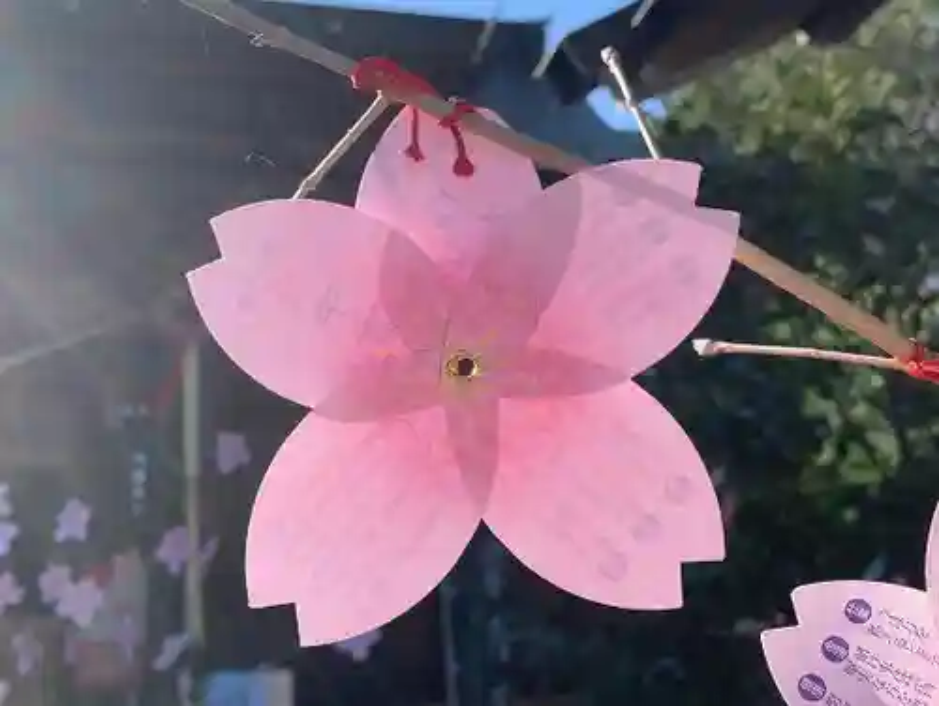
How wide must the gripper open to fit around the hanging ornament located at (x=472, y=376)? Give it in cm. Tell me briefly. Something like 9.3cm.
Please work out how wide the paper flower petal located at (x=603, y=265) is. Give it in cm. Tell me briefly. 3.9cm wide.
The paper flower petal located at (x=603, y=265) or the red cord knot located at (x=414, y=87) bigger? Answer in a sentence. The paper flower petal wins.
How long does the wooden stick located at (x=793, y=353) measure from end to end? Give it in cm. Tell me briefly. Around 4.4cm, longest side.
